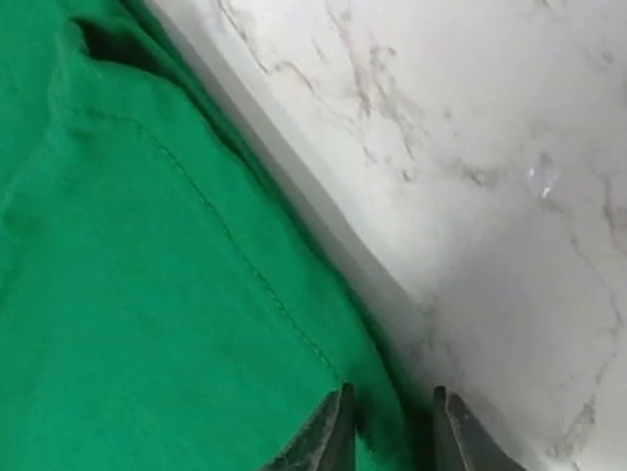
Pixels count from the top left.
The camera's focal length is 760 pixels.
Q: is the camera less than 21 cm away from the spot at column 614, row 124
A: Yes.
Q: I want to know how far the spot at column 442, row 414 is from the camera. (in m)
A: About 0.126 m.
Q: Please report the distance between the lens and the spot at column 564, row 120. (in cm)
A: I'd say 11.3 cm.
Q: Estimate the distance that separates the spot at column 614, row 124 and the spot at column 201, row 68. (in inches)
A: Somewhere around 3.2 in.
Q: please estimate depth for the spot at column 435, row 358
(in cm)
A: Maybe 14.4 cm.
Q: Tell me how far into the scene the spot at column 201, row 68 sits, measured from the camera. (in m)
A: The depth is 0.152 m.
